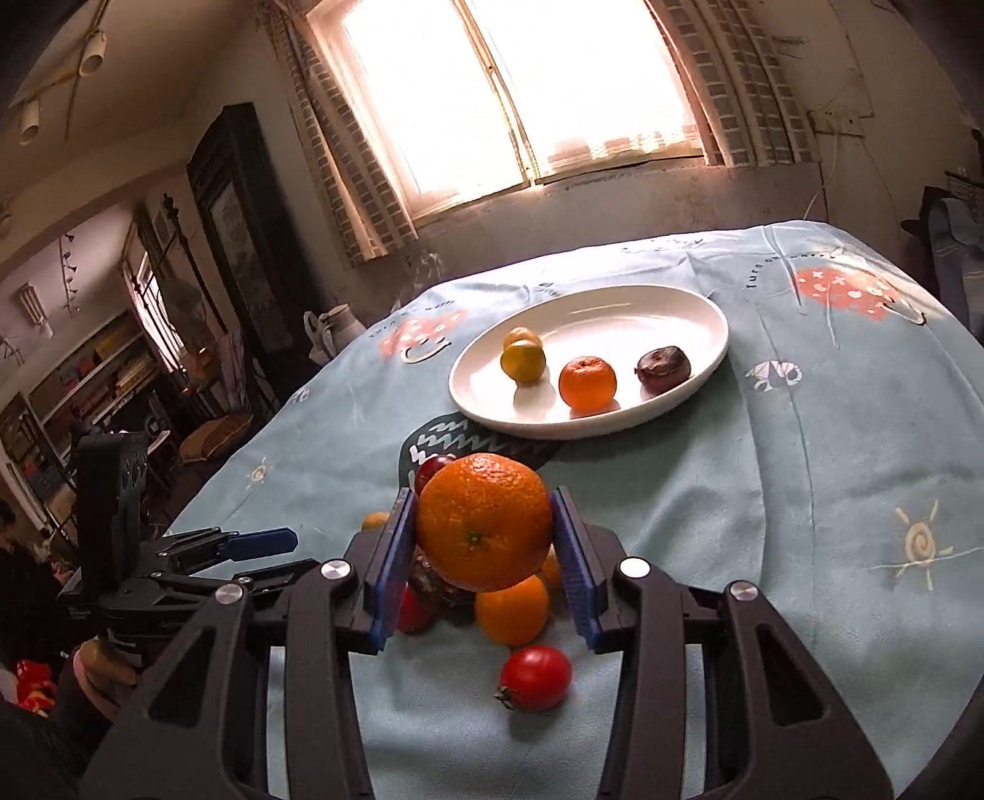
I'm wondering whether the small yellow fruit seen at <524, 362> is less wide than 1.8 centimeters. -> No.
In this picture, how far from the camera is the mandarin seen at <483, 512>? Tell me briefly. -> 10.0 centimeters, roughly.
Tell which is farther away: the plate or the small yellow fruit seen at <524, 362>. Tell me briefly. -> Probably the plate.
